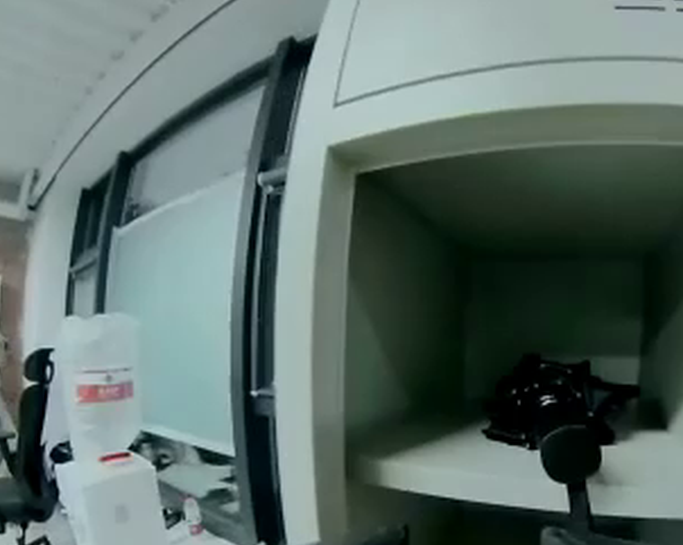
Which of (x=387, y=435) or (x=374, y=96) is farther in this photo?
(x=387, y=435)

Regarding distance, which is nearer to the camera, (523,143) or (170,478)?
(523,143)

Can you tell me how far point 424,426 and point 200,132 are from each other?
218.0 cm

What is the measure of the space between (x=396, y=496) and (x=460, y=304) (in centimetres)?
32.6

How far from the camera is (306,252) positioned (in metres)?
0.226

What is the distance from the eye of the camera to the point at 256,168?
1.423 metres

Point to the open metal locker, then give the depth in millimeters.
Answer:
[403, 306], 373 millimeters

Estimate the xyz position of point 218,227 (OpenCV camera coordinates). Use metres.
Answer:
(-0.565, -0.215, 1.699)

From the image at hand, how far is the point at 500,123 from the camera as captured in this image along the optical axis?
176 millimetres

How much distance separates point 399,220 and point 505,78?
21.2cm

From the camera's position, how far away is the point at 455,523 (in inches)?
16.81

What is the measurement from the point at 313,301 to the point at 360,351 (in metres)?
0.102

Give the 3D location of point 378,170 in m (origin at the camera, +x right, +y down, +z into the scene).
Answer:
(0.032, -0.096, 0.335)

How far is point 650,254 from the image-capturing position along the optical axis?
36.3cm

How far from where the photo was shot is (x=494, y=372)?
1.671 ft

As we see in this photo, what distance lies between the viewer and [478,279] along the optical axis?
561 mm

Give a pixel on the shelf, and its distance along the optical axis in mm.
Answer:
(430,466), 204 mm

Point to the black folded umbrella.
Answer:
(559,401)

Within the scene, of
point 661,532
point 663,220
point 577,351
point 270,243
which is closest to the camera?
point 661,532

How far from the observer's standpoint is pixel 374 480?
0.225 metres
